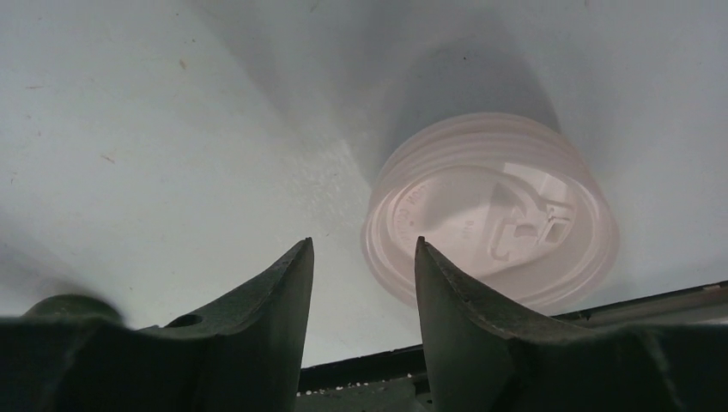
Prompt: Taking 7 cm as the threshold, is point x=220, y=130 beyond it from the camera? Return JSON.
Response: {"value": true}

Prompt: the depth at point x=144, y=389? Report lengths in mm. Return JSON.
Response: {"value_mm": 41}

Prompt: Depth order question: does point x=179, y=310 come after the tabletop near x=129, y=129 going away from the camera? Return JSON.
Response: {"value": true}

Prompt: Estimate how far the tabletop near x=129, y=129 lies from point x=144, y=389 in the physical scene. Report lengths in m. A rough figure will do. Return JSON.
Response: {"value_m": 0.17}

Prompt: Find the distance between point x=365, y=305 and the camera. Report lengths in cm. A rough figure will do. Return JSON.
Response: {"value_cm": 24}

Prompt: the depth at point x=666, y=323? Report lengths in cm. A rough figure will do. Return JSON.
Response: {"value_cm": 21}

